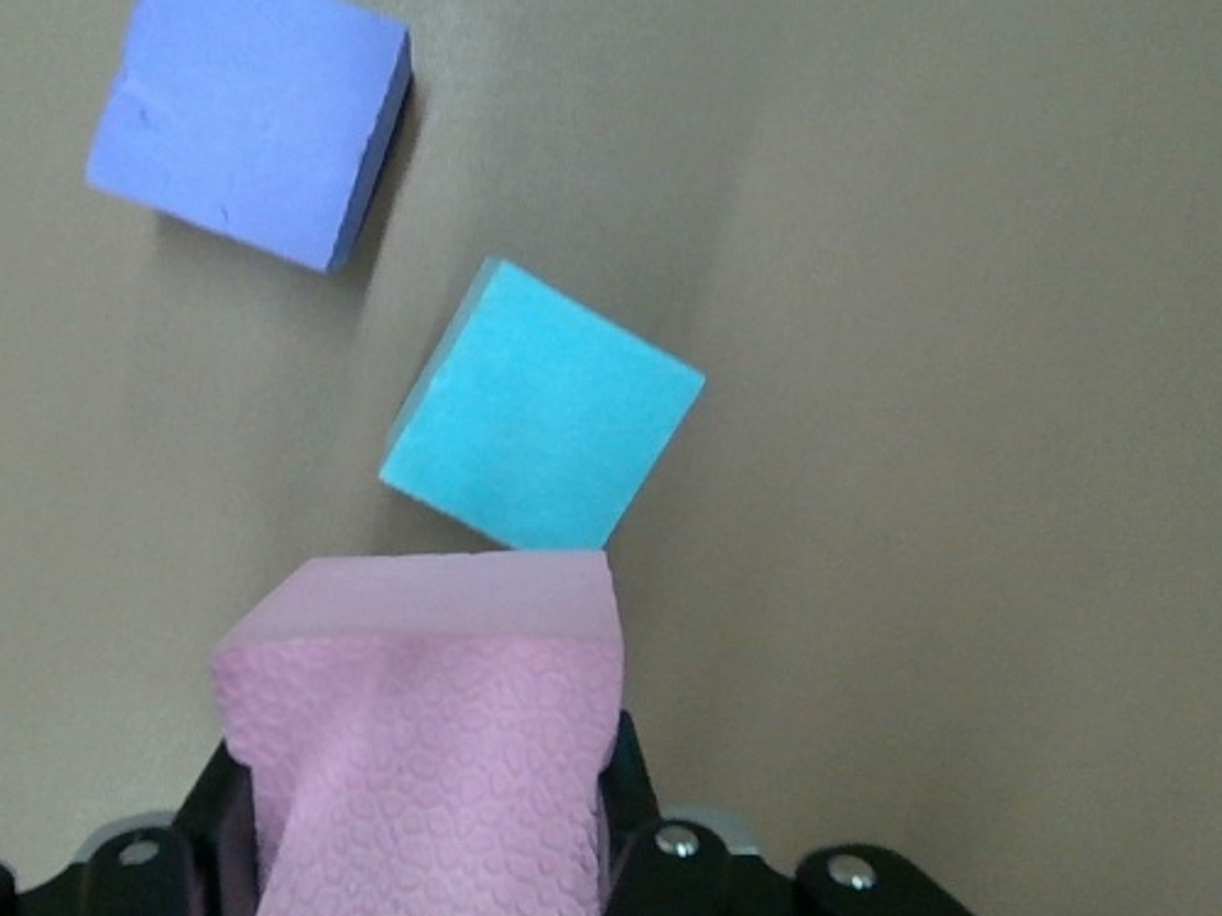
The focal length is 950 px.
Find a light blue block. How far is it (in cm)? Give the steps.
Pixel: (547, 412)
Edges: (429, 363), (643, 482)
Span in pixels = sqrt((643 - 429)**2 + (482 - 363)**2) = 245 px
Actual span ~ 6.1 cm
Distance = focal length * actual span / span in pixels = 950 * 6.1 / 245 = 23.7 cm
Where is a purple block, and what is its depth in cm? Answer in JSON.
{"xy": [251, 104], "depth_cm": 21.5}
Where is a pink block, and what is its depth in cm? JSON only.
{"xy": [427, 787], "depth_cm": 13.5}
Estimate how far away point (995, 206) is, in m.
0.286
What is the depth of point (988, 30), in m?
0.277
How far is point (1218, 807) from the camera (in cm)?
33.0
